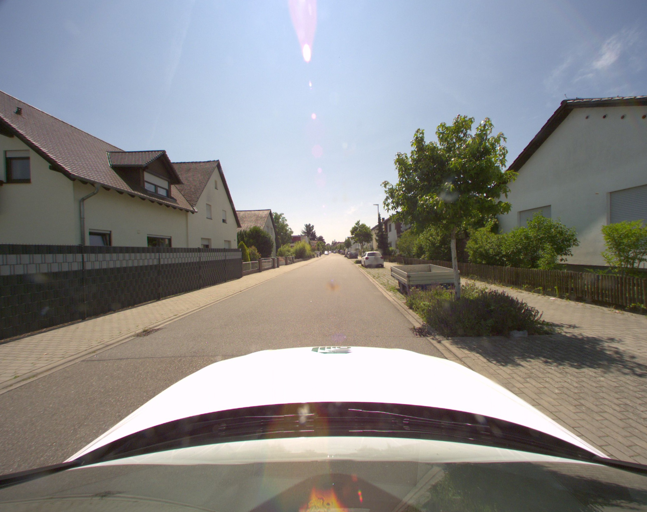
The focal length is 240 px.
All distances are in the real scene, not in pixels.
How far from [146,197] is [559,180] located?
716 inches

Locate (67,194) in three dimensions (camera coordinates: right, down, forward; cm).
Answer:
(-954, -216, 886)

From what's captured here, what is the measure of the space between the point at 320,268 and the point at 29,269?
18.5 m

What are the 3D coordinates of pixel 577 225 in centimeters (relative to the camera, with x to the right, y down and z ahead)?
(951, -109, 923)

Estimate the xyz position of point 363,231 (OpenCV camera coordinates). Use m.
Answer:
(4.34, -2.86, 29.94)

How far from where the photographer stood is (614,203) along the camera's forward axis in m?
8.05

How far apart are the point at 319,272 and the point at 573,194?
13.5 m

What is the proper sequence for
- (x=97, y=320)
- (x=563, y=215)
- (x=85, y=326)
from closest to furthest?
(x=85, y=326)
(x=97, y=320)
(x=563, y=215)

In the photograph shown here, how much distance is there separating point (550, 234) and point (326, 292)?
853cm

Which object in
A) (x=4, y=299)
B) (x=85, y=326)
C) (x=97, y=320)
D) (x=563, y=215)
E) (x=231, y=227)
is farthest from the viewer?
(x=231, y=227)

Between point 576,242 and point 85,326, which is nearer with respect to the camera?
point 85,326

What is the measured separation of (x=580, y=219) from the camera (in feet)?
29.9

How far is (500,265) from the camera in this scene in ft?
33.3

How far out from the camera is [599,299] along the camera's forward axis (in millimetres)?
5810

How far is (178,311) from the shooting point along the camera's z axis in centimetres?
696

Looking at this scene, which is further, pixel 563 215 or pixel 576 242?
pixel 563 215

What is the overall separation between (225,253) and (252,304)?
7.14 meters

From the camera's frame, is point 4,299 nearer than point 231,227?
Yes

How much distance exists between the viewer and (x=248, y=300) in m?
8.13

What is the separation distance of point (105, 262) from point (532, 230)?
13874mm

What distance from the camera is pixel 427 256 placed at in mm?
18787

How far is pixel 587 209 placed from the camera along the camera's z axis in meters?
8.84

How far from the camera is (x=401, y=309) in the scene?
6556 millimetres
